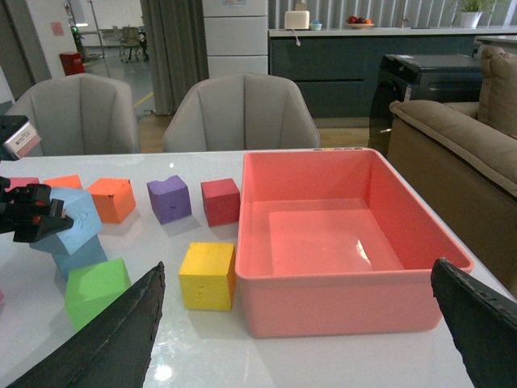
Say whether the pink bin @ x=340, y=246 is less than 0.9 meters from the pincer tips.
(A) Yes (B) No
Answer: A
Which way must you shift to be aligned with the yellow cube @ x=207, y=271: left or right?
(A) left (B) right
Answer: A
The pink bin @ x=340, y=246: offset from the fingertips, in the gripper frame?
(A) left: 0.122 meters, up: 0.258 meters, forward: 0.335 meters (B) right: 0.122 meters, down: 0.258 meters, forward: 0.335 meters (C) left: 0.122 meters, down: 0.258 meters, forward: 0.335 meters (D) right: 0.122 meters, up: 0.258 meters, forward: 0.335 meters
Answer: B
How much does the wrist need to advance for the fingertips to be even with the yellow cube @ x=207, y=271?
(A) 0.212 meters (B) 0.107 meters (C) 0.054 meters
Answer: A
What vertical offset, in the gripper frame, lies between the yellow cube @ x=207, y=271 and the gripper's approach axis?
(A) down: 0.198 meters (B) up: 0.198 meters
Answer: A
